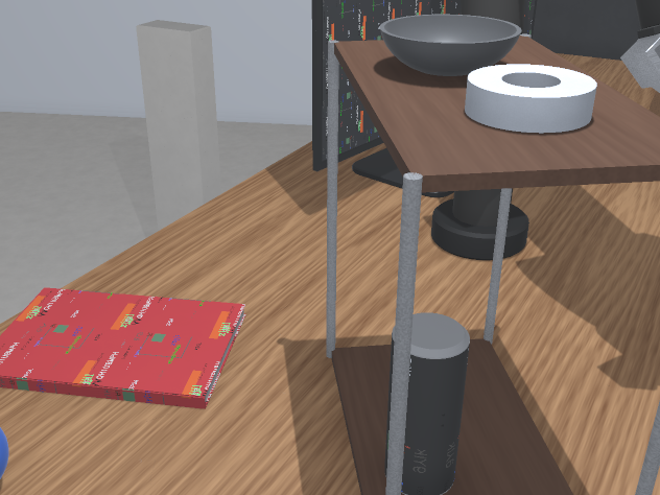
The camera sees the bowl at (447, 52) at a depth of 18.8 in.
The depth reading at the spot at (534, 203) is 41.7 in.
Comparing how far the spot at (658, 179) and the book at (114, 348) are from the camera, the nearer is the spot at (658, 179).
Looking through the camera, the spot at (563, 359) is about 29.1 in away.
